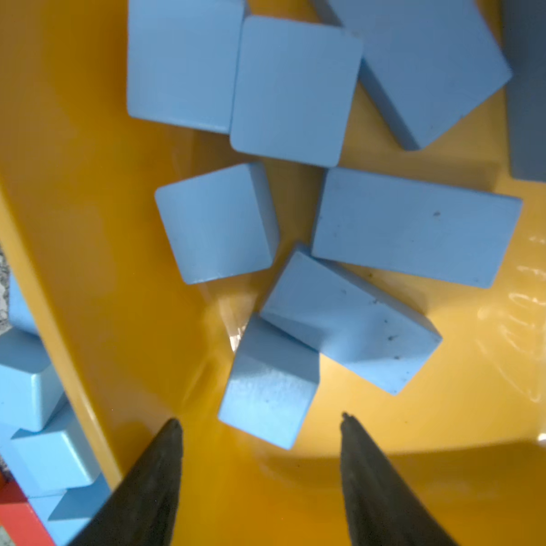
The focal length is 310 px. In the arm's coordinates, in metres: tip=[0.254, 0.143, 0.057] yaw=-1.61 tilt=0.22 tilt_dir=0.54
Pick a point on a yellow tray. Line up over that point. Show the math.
Yellow tray: pixel (26, 188)
Going straight down, the gripper lands at: (269, 406)
Offset right in the picture ≈ -0.050 m
Offset up in the picture ≈ 0.071 m
Picture right, in the arm's axes = (cos(yaw), sin(yaw)) = (cos(-1.61), sin(-1.61)) = (-0.039, -0.999)
Picture up, in the arm's axes = (-sin(yaw), cos(yaw)) = (0.999, -0.039)
Move = offset right × picture right + offset up × picture up = -0.050 × (-0.039, -0.999) + 0.071 × (0.999, -0.039) = (0.073, 0.047) m
Goal = tip + move = (0.254, 0.143) + (0.073, 0.047) = (0.327, 0.190) m
Distance to move = √(0.073² + 0.047²) = 0.087 m
Lined up already (within 0.02 m)? 0.087 ≥ 0.02, so no
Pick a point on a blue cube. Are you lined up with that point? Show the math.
Blue cube: pixel (270, 382)
Going straight down, the gripper lands at: (269, 406)
Offset right in the picture ≈ 0.000 m
Offset up in the picture ≈ 0.009 m
Picture right, in the arm's axes = (cos(yaw), sin(yaw)) = (cos(-1.61), sin(-1.61)) = (-0.039, -0.999)
Picture up, in the arm's axes = (-sin(yaw), cos(yaw)) = (0.999, -0.039)
Move = offset right × picture right + offset up × picture up = 0.000 × (-0.039, -0.999) + 0.009 × (0.999, -0.039) = (0.009, 0.000) m
Goal = tip + move = (0.254, 0.143) + (0.009, 0.000) = (0.263, 0.143) m
Distance to move = √(0.009² + 0.000²) = 0.009 m
Lined up (within 0.02 m)? 0.009 < 0.02, so yes
